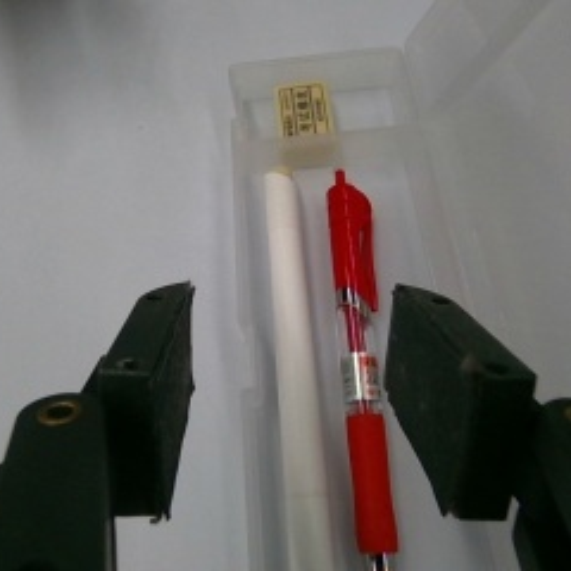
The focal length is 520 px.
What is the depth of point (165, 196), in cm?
21.6
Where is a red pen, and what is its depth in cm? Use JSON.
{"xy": [350, 212], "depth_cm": 19.0}
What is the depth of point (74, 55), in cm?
25.9
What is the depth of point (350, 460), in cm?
15.8
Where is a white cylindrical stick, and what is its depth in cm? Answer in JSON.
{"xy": [305, 481], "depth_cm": 15.8}
